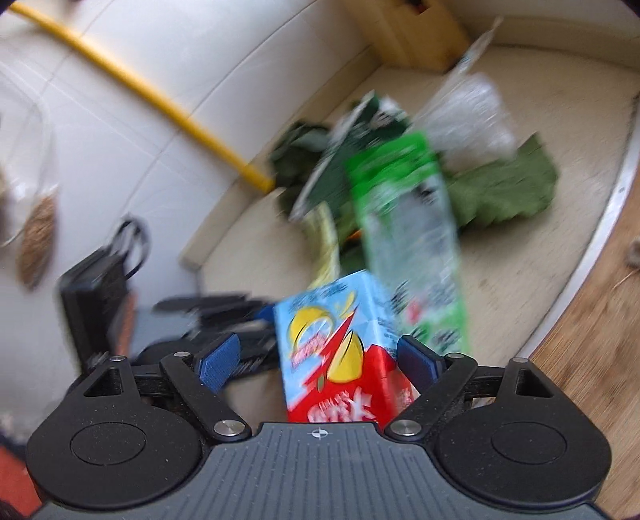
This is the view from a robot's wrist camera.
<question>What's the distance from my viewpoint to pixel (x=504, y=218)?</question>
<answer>about 0.166 metres</answer>
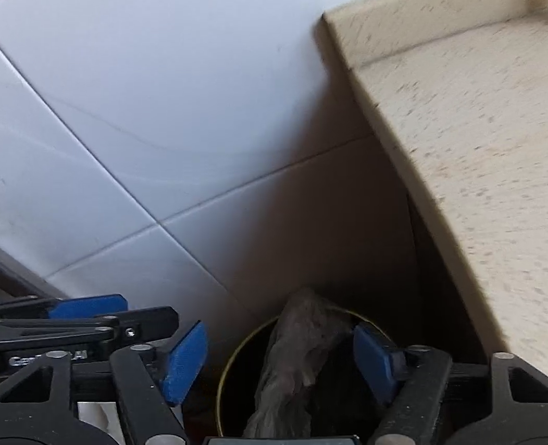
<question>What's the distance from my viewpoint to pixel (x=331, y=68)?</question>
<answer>about 0.246 metres</answer>
